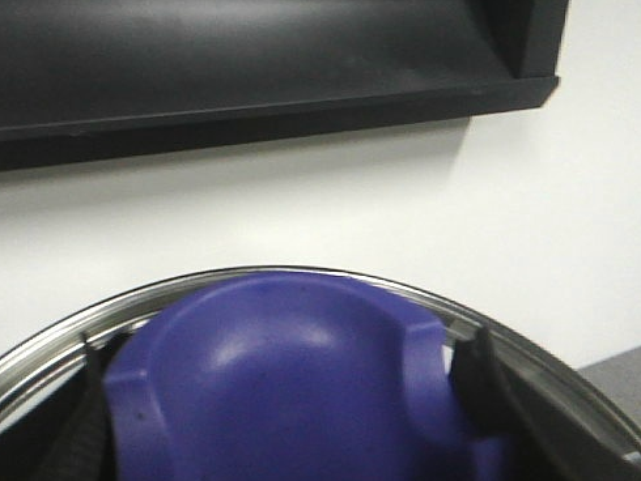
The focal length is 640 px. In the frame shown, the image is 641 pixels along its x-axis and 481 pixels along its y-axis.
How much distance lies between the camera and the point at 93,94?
0.323 meters

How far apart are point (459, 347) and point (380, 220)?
40.7cm

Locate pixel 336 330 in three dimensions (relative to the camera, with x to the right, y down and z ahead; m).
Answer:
(0.003, 0.014, 0.103)

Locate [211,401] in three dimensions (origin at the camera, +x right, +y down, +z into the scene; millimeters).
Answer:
(-16, 24, 95)

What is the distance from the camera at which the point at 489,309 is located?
1.970ft

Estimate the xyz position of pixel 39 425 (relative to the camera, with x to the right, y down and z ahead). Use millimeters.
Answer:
(-33, 22, 76)

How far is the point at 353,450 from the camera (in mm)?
95

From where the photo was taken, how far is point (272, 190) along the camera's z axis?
45.5 cm

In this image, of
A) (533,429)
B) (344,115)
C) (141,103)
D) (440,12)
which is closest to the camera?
(533,429)

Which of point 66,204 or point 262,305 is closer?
point 262,305

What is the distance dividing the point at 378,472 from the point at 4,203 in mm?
340

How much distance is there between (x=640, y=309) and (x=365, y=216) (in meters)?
0.384

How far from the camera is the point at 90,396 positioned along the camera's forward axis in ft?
0.272

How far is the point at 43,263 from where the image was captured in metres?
0.391

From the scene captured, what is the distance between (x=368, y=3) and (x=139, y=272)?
23.1 cm

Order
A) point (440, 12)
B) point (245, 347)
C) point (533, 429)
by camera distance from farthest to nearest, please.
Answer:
point (440, 12)
point (245, 347)
point (533, 429)

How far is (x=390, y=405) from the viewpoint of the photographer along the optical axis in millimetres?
96

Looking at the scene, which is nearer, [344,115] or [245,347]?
[245,347]

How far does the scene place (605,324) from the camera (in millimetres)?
692

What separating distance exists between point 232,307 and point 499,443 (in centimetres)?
4.3

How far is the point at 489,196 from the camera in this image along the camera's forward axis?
55.6 centimetres

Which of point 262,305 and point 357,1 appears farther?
point 357,1

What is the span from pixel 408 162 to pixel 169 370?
0.429 m
